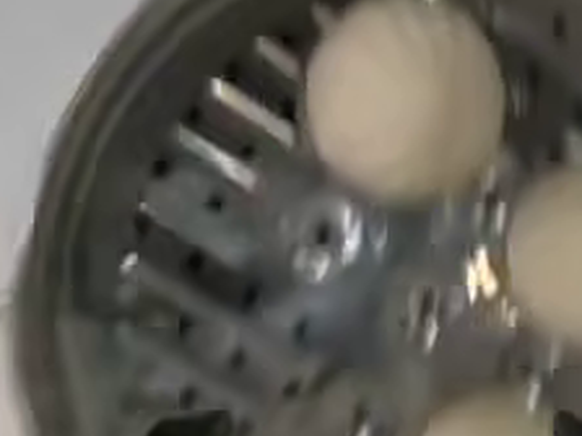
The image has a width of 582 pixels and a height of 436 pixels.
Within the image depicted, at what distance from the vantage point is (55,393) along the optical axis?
0.931 ft

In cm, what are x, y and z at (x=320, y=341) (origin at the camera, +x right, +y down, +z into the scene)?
(1.3, 4.9, 34.0)

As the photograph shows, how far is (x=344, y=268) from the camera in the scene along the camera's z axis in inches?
13.32

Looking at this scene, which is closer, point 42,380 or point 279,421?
point 42,380

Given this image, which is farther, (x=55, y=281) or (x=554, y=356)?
(x=554, y=356)

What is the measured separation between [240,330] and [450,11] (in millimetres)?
145

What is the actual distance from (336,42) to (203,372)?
136 millimetres

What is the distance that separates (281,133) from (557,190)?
110 millimetres

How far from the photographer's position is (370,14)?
309mm

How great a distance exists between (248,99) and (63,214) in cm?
8.5

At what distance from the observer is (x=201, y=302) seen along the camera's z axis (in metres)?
0.333

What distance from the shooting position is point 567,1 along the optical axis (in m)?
0.337

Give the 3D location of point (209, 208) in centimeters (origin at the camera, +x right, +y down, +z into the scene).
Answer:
(-3.1, -0.3, 33.1)

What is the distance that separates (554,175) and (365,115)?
9.1 cm

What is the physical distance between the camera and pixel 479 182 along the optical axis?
33.9 centimetres

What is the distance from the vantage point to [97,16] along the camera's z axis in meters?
0.463

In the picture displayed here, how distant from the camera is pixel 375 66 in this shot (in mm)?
297

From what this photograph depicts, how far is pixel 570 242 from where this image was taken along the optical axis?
1.036 feet

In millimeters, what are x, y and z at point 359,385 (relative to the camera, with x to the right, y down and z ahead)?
(28, 68, 343)

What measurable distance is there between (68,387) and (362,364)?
11.5 centimetres
